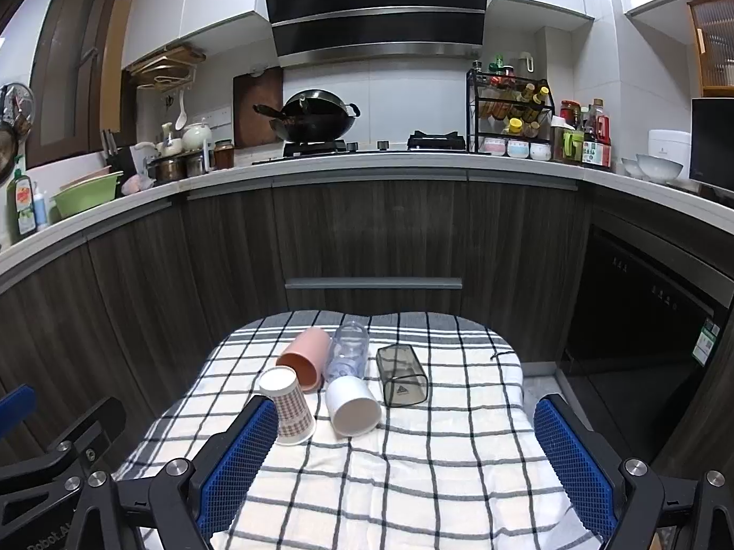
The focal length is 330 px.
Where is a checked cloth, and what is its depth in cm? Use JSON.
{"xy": [437, 520], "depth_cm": 30.4}
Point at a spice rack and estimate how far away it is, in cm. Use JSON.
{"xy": [494, 88], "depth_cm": 106.9}
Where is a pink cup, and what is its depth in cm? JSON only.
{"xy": [308, 352], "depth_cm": 49.1}
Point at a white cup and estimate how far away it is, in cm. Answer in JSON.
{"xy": [352, 407], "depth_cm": 40.1}
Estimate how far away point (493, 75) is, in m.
1.03
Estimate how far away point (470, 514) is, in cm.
30.8
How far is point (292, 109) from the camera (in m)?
0.93
